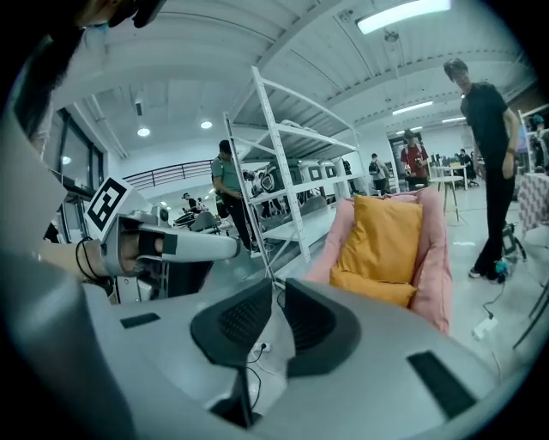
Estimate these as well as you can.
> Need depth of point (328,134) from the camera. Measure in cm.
204.5 cm
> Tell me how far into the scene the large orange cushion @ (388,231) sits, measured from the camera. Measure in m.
0.489 m
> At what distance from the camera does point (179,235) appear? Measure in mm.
99 mm
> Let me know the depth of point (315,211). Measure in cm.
184.9 cm
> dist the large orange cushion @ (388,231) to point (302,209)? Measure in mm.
1437 mm
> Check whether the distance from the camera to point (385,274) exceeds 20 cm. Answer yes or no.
yes
